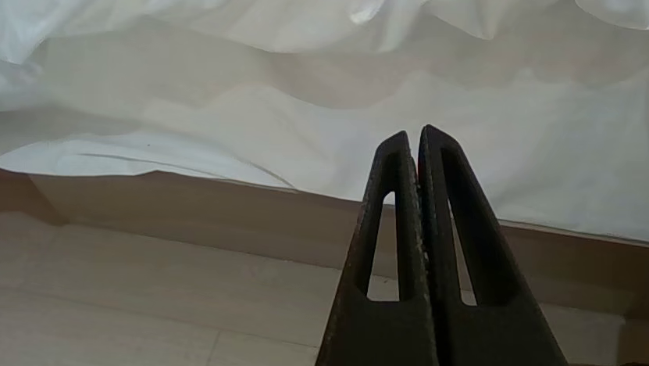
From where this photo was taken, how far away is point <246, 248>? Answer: 31.4 in from the camera.
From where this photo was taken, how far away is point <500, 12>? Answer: 12.2 in from the camera.
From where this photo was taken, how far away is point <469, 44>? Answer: 14.8 in from the camera.
